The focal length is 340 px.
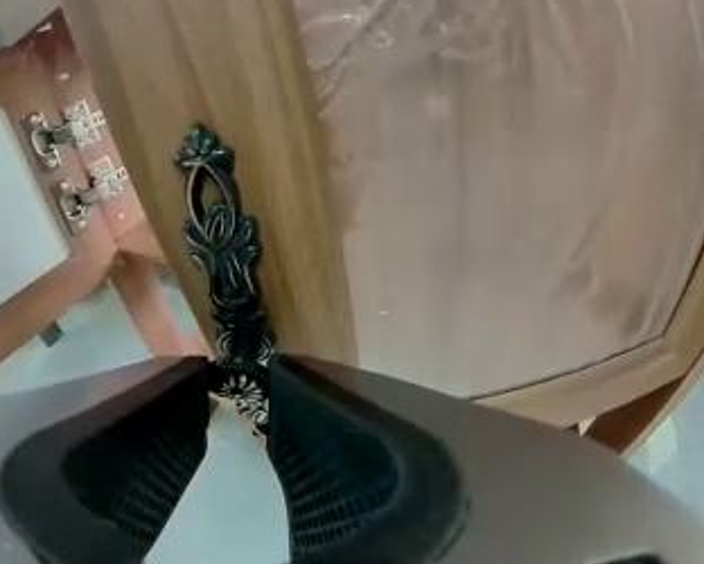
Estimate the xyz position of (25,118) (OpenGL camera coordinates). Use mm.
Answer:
(-306, 142, -197)

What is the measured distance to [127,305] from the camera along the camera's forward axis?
1.320 ft

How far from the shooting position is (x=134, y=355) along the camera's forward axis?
0.76m

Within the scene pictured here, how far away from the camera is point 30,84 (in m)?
0.19

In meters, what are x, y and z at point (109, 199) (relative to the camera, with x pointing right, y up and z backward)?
(-0.286, 0.087, -0.327)

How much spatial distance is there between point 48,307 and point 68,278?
0.04 m

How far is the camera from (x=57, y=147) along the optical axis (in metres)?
0.24

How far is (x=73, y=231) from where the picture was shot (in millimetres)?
283

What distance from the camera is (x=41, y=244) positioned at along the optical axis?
0.25m

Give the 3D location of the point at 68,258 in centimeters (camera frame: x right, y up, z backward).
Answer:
(-30.2, 0.8, -28.8)

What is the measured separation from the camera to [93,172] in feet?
0.97

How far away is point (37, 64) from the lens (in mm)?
189

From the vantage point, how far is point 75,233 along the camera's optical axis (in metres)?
0.29
